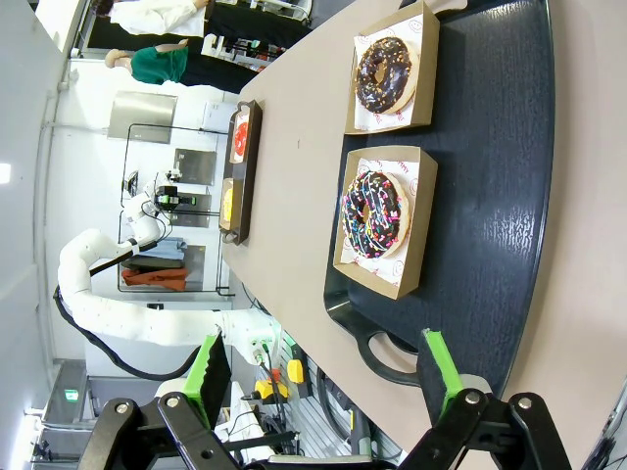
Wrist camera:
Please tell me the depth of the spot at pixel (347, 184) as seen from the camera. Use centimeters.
around 41.5 cm
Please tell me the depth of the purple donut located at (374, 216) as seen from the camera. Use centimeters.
around 35.5 cm
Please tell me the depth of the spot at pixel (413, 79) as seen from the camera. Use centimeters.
around 32.2 cm
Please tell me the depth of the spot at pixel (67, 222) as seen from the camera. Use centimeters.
around 360.0 cm
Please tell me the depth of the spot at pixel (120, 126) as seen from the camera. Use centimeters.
around 369.0 cm
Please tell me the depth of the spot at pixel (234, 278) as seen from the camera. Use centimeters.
around 452.4 cm
